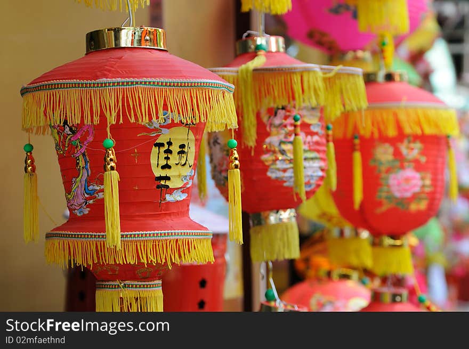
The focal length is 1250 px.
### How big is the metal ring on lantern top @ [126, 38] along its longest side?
0.09 m

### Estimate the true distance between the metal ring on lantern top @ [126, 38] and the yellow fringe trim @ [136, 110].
0.11 m

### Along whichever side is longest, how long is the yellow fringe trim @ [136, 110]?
0.24 m

